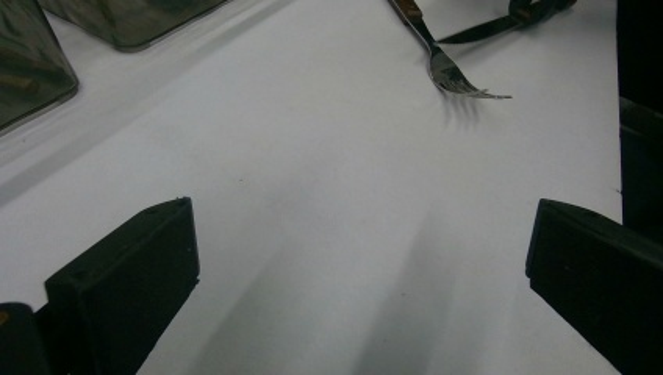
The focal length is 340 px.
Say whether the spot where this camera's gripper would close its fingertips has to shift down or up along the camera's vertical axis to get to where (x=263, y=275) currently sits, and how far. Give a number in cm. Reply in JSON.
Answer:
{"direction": "down", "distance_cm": 2.6}

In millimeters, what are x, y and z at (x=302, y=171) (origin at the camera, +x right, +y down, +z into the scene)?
(-13, -8, 157)

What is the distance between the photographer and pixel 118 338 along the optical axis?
5.8 centimetres

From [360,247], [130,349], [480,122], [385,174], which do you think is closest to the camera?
[130,349]

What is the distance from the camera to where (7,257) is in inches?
4.58

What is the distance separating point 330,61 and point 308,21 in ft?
0.150

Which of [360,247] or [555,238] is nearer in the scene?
[555,238]

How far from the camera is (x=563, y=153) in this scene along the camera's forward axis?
194 millimetres

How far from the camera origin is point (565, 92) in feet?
0.757

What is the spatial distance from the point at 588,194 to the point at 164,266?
20.2 cm

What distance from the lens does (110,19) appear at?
169 millimetres

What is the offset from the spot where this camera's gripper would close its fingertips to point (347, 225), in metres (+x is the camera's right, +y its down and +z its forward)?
(-0.003, 0.009, 0.031)

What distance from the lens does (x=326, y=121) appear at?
178 mm

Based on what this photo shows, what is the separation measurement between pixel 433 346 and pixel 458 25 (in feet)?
0.781

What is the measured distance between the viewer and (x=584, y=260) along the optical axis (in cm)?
7.0

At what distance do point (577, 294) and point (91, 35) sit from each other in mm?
245

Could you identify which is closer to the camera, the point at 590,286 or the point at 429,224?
the point at 590,286

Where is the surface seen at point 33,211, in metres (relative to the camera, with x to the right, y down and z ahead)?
(-0.112, 0.009, 0.127)

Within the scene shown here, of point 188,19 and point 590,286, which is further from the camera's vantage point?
point 188,19

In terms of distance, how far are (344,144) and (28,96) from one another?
0.140 meters

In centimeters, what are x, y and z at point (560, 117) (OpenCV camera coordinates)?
(14.5, -4.4, 21.3)

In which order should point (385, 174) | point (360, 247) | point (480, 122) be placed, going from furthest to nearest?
point (480, 122) > point (385, 174) > point (360, 247)

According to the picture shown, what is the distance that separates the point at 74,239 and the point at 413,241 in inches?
5.17

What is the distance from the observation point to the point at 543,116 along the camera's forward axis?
0.694 feet

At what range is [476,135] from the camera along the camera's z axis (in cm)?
19.1

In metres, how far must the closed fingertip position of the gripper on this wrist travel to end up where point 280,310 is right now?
0.046

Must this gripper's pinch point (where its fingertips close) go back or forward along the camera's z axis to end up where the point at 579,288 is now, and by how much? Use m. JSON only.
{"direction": "back", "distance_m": 0.041}
